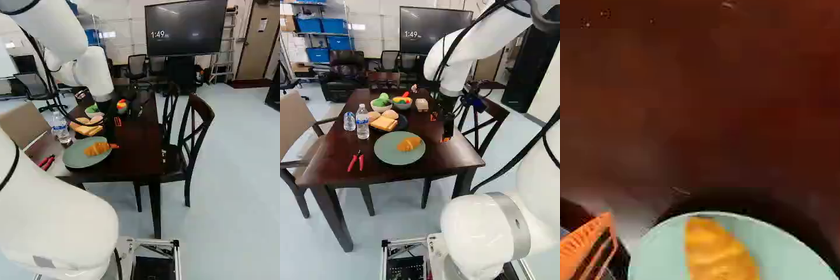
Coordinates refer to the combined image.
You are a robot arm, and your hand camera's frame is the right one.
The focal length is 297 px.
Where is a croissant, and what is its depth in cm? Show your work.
Pixel: (723, 275)
Edge pixels: (689, 276), (758, 276)
Span in pixels = 758 - 689 = 69 px
Physical span ≈ 6.7 cm
Depth = focal length * physical span / span in pixels = 297 * 6.7 / 69 = 28.8 cm
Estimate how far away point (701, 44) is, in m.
0.249
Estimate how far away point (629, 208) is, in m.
0.333
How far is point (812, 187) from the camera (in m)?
0.267
